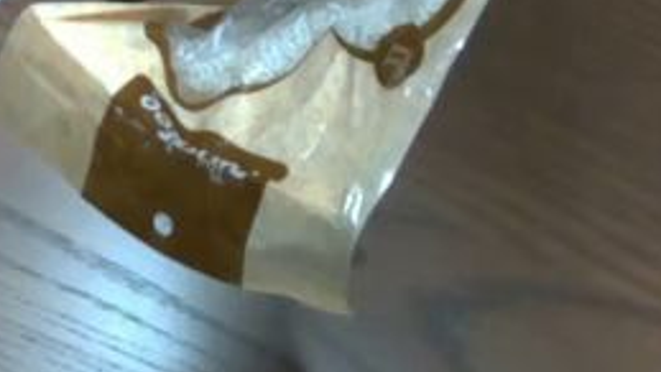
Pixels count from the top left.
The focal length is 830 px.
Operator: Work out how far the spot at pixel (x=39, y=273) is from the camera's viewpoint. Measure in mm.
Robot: 330 millimetres.
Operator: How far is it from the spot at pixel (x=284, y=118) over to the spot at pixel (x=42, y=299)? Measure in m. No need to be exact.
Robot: 0.13 metres.
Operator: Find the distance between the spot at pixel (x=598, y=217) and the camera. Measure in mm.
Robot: 343 millimetres.
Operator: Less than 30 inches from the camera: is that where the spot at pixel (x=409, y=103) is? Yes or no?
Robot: Yes.
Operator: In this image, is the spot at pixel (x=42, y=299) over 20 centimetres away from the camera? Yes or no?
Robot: Yes.
